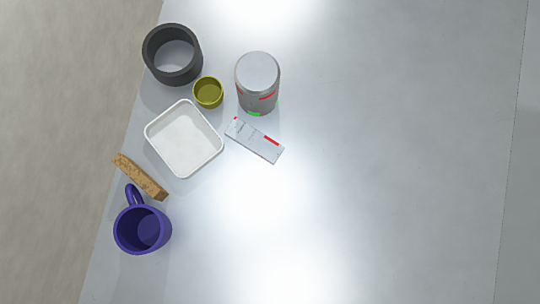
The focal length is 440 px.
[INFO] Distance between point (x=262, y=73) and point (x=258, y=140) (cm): 12.9
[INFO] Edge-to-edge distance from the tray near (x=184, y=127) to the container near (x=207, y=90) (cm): 0.6
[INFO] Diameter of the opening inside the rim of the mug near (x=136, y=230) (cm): 6.1
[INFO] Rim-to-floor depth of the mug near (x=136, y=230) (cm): 8.3
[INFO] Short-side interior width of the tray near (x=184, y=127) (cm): 8.8
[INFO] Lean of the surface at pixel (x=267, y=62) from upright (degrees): 89
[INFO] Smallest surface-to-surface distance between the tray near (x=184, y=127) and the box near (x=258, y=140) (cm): 0.8
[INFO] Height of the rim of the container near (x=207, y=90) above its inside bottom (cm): 3.1
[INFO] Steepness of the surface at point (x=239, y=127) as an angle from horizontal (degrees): 0
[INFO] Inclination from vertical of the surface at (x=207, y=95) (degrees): 90
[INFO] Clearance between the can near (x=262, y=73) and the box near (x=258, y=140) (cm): 1.7
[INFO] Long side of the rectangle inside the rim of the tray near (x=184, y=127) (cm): 10.2
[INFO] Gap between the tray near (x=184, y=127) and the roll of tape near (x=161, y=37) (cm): 3.0
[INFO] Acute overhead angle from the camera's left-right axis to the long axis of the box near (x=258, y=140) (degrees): 32
